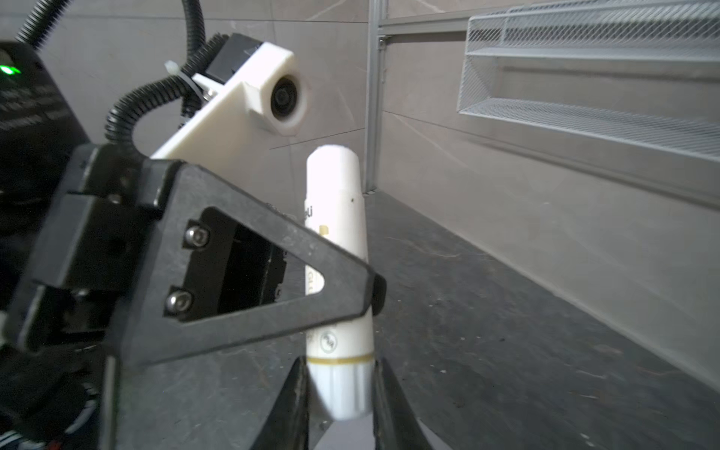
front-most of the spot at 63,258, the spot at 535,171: The spot at 63,258.
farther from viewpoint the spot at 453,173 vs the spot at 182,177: The spot at 453,173.
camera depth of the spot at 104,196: 8 centimetres.
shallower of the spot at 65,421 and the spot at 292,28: The spot at 65,421.
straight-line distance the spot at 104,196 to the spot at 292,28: 65 centimetres.
